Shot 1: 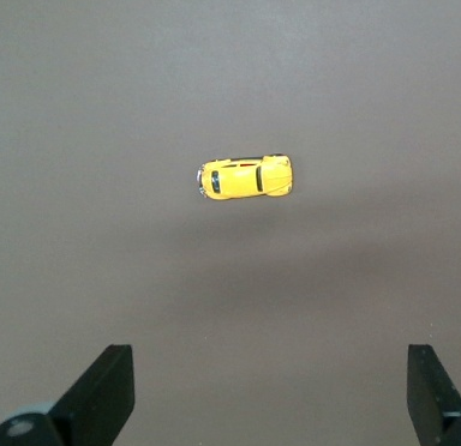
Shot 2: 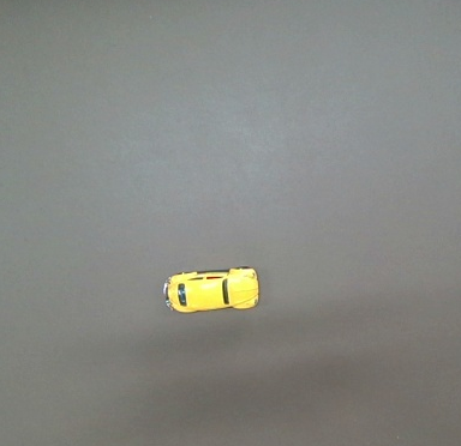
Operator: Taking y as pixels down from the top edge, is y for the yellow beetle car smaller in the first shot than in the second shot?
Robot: yes
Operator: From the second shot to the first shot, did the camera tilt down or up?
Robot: down
